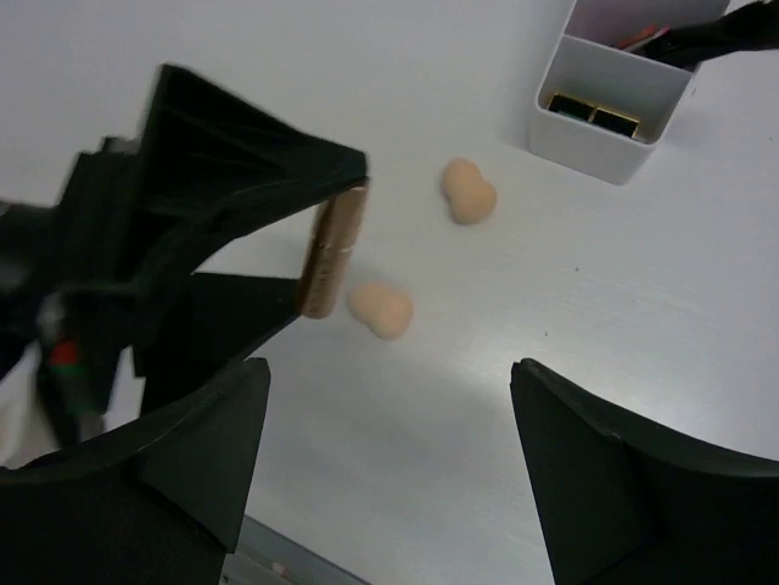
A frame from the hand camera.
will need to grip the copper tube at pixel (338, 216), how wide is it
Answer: 0.7 inches.
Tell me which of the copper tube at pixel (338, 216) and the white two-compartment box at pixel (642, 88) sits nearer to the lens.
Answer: The copper tube.
